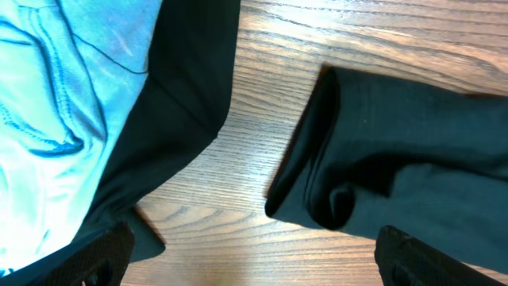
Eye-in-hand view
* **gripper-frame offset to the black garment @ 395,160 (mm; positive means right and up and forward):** [+103, -21, +93]
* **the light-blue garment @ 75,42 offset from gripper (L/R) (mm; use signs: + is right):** -100
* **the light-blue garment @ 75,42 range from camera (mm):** 143
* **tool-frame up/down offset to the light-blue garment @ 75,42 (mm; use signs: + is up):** +60
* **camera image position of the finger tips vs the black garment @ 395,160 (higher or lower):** lower
